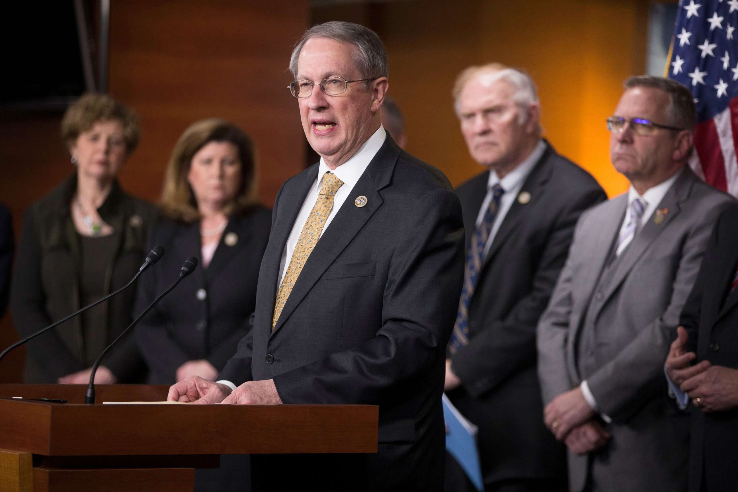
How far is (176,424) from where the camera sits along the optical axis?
3.05 metres

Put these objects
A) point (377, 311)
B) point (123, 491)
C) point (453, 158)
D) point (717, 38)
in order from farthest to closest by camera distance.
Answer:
1. point (453, 158)
2. point (717, 38)
3. point (377, 311)
4. point (123, 491)

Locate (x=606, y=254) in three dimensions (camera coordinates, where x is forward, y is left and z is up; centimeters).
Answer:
(633, -87, -3)

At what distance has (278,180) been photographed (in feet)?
35.8

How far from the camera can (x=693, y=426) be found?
5.31m

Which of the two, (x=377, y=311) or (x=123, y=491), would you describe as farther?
(x=377, y=311)

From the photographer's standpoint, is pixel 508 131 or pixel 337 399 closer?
pixel 337 399

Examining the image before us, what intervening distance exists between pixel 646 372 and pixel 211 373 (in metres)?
1.87

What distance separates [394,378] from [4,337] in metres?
7.47

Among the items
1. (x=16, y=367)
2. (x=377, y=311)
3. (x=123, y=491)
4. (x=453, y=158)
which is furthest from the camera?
(x=453, y=158)

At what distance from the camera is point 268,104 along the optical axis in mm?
10937

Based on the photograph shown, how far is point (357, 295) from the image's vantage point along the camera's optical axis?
12.6 ft

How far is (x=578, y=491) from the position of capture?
6.17 metres

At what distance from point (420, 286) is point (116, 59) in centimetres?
722

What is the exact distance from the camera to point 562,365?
635cm

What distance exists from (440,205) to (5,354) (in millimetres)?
996

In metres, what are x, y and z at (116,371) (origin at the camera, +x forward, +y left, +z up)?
(7.56, 1.10, -0.54)

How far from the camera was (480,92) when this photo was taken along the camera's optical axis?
7.55 metres

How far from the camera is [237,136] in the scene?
7.55m

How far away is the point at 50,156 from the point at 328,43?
7403 mm

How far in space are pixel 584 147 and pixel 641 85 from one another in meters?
5.53

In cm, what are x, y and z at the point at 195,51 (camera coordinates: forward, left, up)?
(1074, 107, 120)

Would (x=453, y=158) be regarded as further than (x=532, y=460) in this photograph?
Yes
